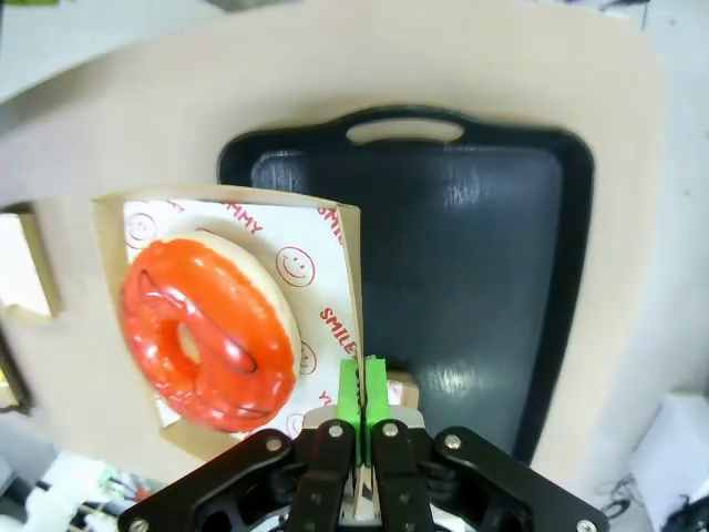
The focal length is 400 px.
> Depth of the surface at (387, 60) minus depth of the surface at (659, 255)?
I'd say -83.4 centimeters.
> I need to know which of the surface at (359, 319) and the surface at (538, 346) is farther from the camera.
The surface at (538, 346) is farther.
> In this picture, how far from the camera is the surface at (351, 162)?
About 30.1 centimeters.
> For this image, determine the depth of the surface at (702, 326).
120.2 centimeters, roughly.
